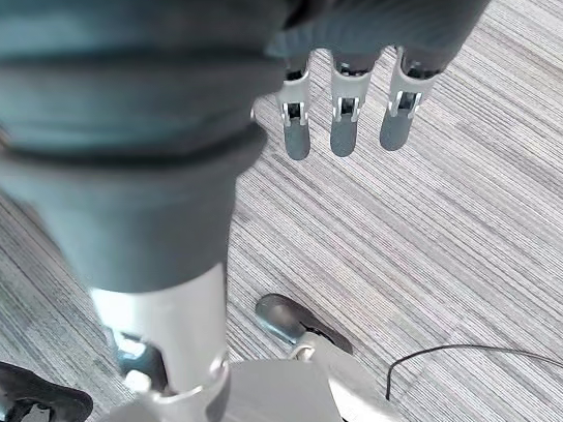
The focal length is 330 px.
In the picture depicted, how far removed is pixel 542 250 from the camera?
563mm

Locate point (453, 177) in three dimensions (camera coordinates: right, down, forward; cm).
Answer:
(30.6, -5.8, 59.5)

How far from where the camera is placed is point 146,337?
0.067 metres

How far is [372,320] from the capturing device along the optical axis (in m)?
0.551

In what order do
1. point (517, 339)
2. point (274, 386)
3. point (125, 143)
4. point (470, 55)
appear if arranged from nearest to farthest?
point (125, 143) < point (274, 386) < point (517, 339) < point (470, 55)

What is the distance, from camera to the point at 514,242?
56.9 centimetres

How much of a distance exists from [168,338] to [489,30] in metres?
0.792

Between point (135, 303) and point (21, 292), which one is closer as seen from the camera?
point (135, 303)

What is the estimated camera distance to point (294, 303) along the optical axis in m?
0.554

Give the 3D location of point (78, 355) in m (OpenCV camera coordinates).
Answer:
(-0.378, 0.269, 0.583)

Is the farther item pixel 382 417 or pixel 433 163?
pixel 433 163

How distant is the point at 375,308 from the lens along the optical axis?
0.554 meters

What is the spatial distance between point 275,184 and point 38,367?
0.559m

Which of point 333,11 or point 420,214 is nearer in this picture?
point 333,11

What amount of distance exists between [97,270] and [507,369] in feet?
2.204

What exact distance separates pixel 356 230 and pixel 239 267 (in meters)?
0.221

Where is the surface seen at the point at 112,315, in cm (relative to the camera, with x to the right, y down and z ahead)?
(-3.5, 2.1, 6.5)

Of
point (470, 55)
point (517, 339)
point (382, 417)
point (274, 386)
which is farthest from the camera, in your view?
point (470, 55)

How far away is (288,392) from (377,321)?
40.9 centimetres

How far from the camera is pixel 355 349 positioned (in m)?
0.548

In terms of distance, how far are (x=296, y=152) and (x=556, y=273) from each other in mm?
595

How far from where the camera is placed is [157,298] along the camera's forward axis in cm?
6.3

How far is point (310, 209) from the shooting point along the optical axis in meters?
0.597
